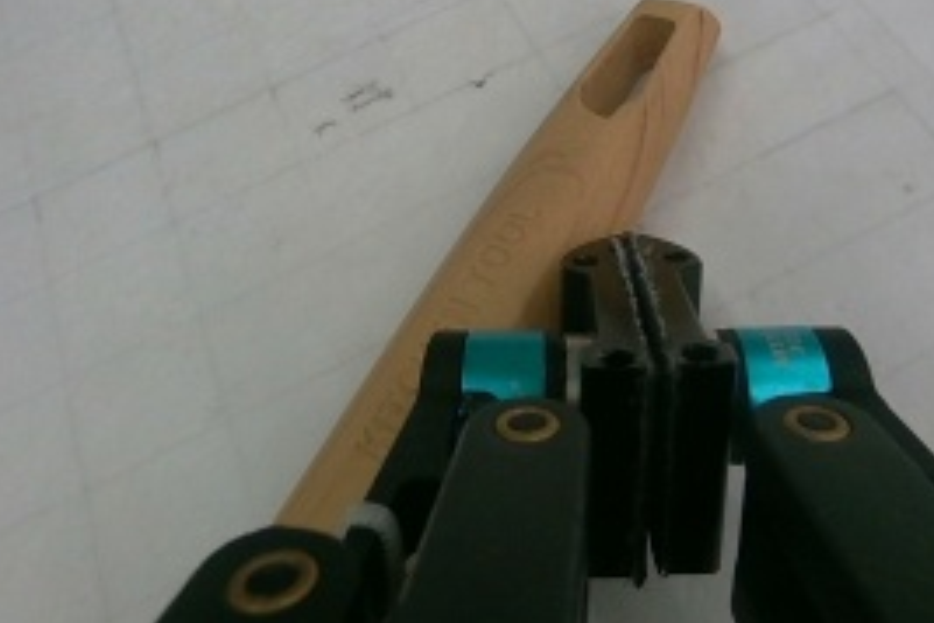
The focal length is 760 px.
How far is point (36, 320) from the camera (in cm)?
12.8
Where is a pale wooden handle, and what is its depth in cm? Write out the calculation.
Position in the image: (568, 194)
Edge pixels: (459, 241), (553, 314)
Apparent size = √((553 - 459)² + (314 - 241)²) = 119 px
Real size ≈ 1.5 cm
Distance = focal length · real size / apparent size = 760 · 1.5 / 119 = 9.6 cm
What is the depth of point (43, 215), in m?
0.14
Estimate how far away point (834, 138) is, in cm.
12.0
